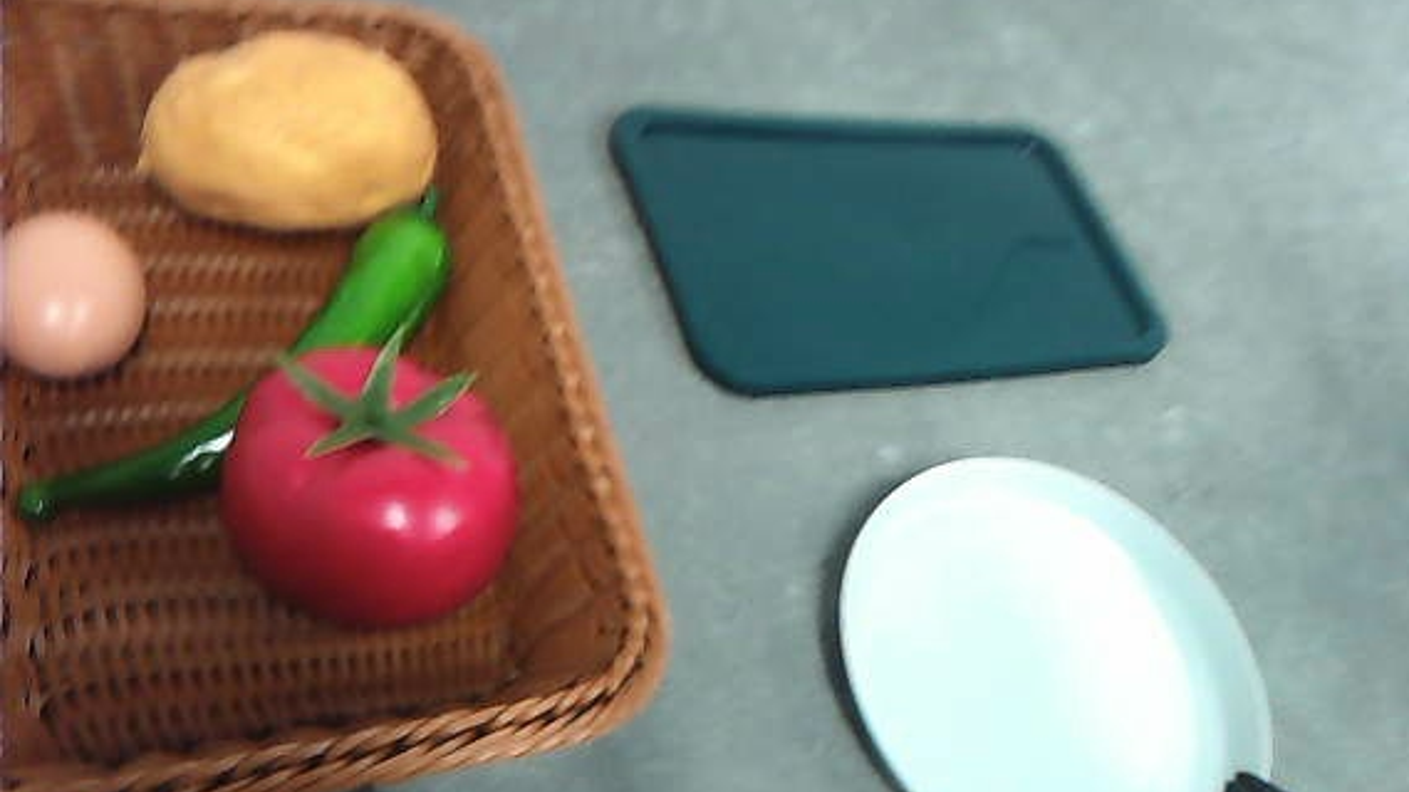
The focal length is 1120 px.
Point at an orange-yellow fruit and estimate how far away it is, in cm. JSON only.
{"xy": [290, 129], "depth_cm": 37.1}
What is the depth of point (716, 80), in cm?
57.3
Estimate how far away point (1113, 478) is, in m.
0.530
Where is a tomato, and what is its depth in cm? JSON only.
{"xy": [372, 491], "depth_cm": 30.1}
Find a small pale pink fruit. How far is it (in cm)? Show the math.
Position in the image: (68, 293)
Edges: (73, 211), (73, 377)
Apparent size = 377 − 211 = 166 px
Physical size ≈ 5.1 cm
Distance = focal length × physical size / apparent size = 1120 × 5.1 / 166 = 34.4 cm
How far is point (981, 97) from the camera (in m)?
0.654
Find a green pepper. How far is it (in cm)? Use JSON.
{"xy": [372, 293], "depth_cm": 37.8}
